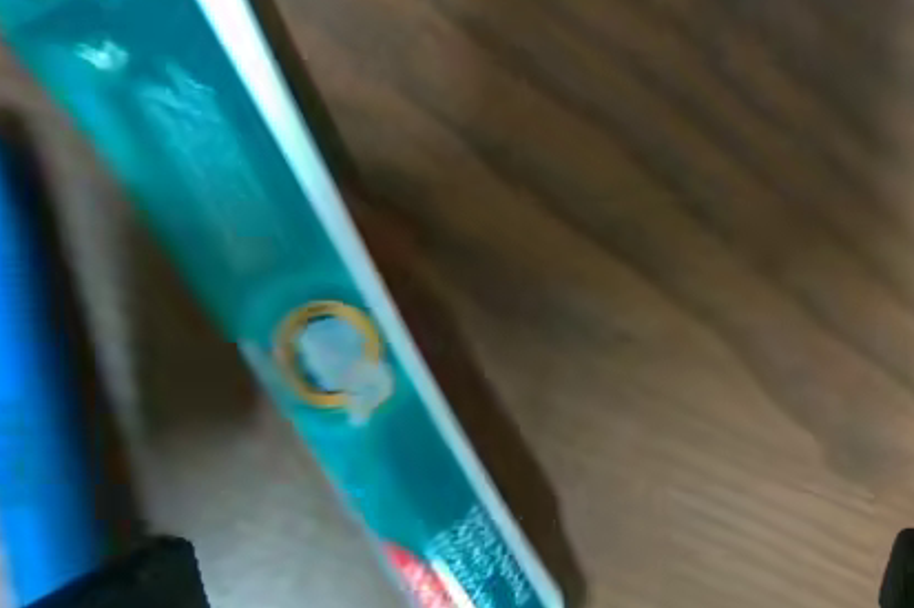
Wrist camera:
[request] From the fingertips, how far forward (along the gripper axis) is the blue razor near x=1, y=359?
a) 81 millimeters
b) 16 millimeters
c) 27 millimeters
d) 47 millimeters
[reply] b
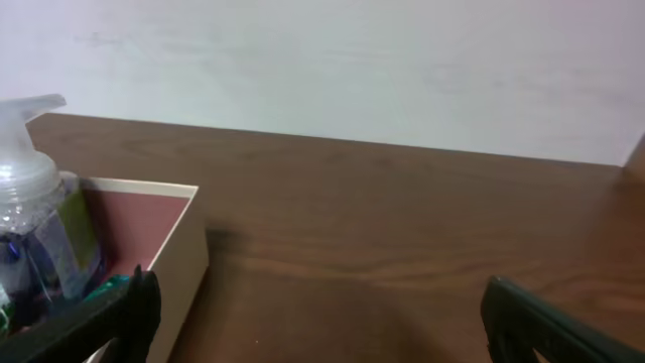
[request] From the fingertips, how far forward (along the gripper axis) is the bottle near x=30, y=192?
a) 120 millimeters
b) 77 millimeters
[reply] a
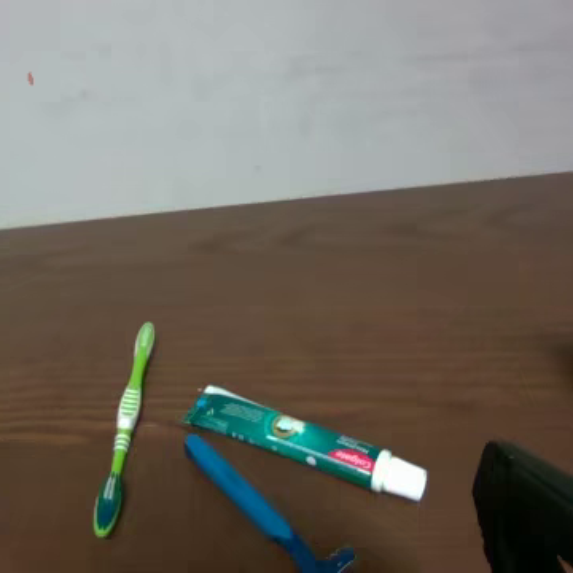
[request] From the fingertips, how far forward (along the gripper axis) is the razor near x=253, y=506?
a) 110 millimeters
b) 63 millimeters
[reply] a
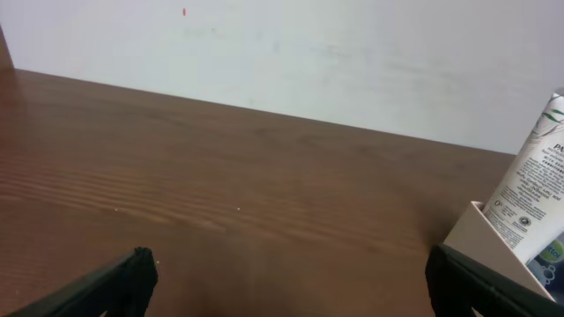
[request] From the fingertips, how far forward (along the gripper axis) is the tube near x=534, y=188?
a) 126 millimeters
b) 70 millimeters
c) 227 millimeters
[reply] a
